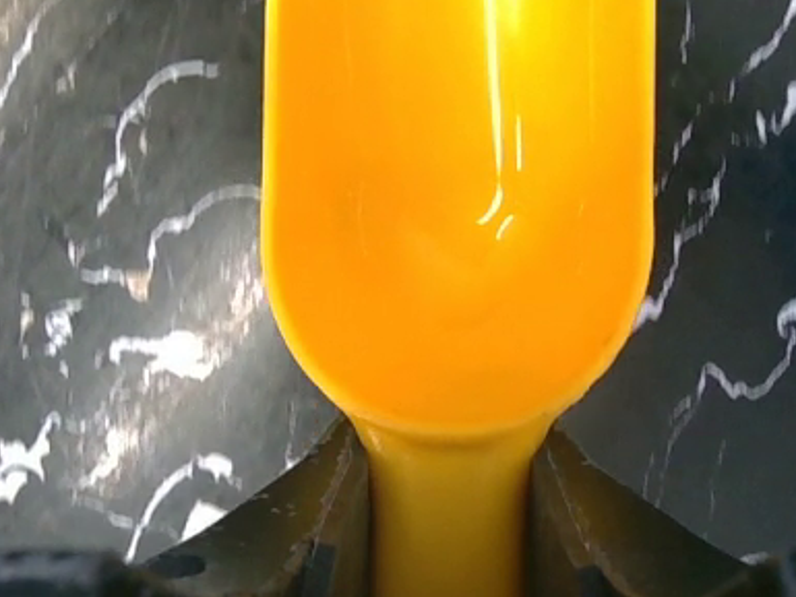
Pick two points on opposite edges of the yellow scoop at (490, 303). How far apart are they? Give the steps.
Actual span ~ 5.3 cm
Edge pixels: (272, 301), (636, 305)
Apparent span = sqrt((636 - 272)**2 + (305 - 301)**2) = 364 px
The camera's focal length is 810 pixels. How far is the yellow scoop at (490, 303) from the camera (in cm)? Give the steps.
Depth = focal length * actual span / apparent span = 810 * 5.3 / 364 = 11.8 cm
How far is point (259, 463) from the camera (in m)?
0.20
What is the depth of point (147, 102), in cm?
17.1
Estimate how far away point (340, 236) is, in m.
0.12
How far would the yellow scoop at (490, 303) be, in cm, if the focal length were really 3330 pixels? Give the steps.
Depth = focal length * actual span / apparent span = 3330 * 5.3 / 364 = 48.5 cm
